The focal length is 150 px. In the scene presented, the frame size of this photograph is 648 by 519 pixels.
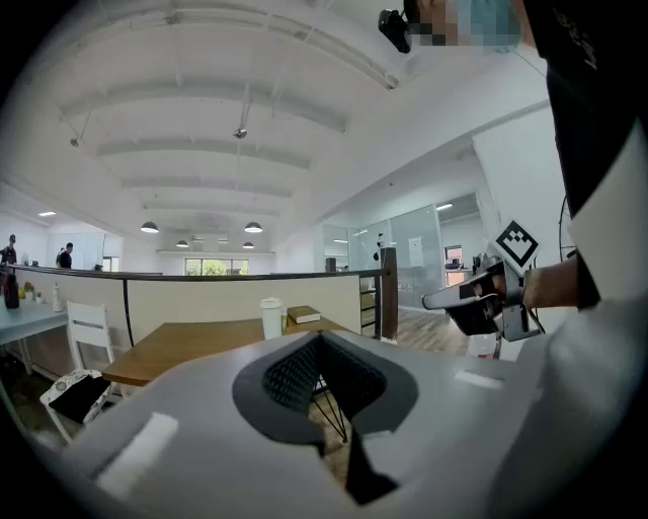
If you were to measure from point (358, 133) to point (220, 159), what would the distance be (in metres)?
3.07

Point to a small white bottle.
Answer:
(284,320)

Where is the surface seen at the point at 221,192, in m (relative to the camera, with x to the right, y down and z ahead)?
(-2.984, -1.933, 3.807)

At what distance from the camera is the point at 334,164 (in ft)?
9.09

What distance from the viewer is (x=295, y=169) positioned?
142.94 inches

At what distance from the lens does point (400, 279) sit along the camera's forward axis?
12.231 feet

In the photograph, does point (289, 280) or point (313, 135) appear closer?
point (289, 280)

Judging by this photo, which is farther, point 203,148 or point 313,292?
point 203,148

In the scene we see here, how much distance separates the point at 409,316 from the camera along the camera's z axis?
288.8 cm

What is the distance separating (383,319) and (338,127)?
3.26 meters

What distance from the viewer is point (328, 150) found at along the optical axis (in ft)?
9.56

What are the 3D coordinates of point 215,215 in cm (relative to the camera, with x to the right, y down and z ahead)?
(-392.7, -154.7, 480.2)

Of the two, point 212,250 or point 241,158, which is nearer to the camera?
point 241,158

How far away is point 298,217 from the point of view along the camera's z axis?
4.30m

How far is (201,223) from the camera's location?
4883 millimetres

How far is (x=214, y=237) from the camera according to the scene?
200.86 inches

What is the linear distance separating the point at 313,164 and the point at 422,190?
2725mm

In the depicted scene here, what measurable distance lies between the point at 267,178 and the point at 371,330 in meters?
4.33
